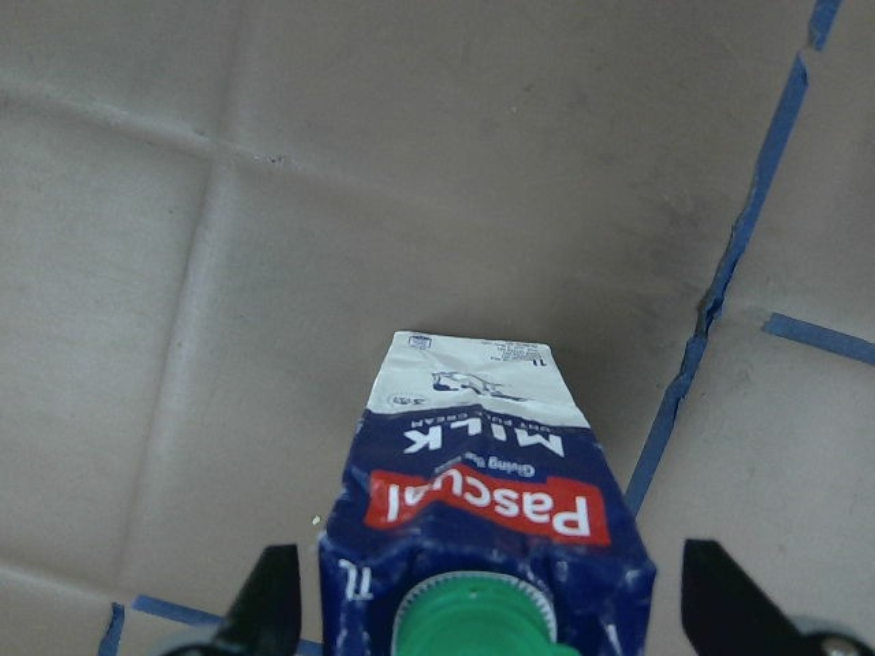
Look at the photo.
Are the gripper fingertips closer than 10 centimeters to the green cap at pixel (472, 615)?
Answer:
yes
